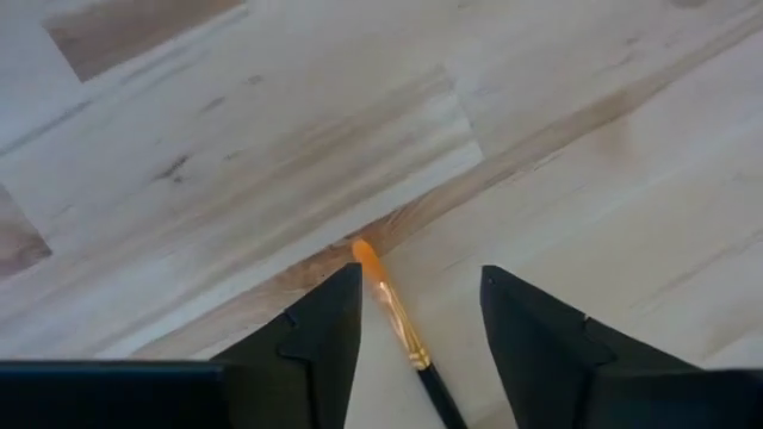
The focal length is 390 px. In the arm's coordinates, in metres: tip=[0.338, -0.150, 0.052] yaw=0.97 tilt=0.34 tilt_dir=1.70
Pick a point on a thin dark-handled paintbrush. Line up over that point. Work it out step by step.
Thin dark-handled paintbrush: pixel (408, 340)
Going straight down, the gripper lands at: (383, 254)
Offset right in the picture: about 0.009 m
Offset up in the picture: about -0.034 m
Picture right, in the arm's axes = (cos(yaw), sin(yaw)) = (cos(0.97), sin(0.97)) = (0.565, 0.825)
Picture up, in the arm's axes = (-sin(yaw), cos(yaw)) = (-0.825, 0.565)
Move = offset right * picture right + offset up * picture up = 0.009 * (0.565, 0.825) + (-0.034) * (-0.825, 0.565) = (0.033, -0.012) m
New position = tip + move = (0.338, -0.150) + (0.033, -0.012) = (0.371, -0.162) m
Distance to move = sqrt(0.033^2 + (-0.012)^2) = 0.035 m
Lined up already (within 0.02 m)? 0.035 >= 0.02, so no
